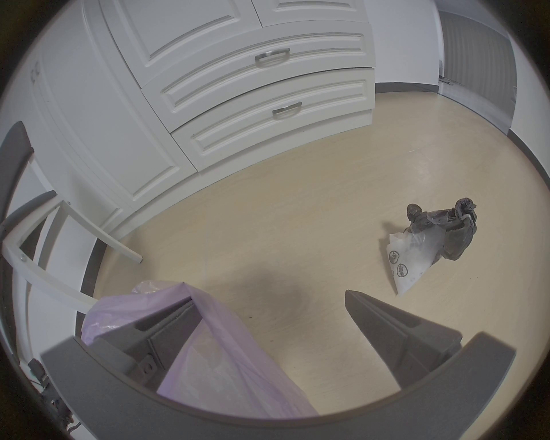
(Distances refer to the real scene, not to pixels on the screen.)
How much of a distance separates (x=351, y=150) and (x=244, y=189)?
1.355 feet

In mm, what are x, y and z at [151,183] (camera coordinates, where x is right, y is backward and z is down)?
(-518, -498, -156)

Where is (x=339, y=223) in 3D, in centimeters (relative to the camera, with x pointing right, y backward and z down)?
(14.8, -32.8, 0.6)

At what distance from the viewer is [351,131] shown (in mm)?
548

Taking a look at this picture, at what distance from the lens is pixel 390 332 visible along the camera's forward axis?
0.05 m

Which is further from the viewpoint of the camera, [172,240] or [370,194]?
[172,240]

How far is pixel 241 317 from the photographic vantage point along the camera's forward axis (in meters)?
0.27

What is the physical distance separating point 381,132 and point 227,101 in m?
0.62

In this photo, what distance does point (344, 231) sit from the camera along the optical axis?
31.3 cm

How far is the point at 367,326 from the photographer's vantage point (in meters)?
0.06

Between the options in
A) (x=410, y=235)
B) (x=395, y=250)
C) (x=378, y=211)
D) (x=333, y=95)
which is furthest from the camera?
(x=333, y=95)

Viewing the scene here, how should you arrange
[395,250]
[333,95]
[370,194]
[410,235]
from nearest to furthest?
[410,235], [395,250], [370,194], [333,95]

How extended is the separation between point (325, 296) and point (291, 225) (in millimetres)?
181

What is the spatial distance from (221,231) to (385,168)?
21.23 inches

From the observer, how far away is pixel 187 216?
526mm

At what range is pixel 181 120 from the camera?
0.37 metres

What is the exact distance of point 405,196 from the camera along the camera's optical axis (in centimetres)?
30.8

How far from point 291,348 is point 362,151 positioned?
0.60 meters

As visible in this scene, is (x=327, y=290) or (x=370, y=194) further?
(x=370, y=194)

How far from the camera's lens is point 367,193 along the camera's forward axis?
1.148ft

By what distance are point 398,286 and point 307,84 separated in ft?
1.99

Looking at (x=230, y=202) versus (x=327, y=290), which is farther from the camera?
(x=230, y=202)

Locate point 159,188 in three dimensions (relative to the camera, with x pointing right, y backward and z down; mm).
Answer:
(-493, -527, -136)
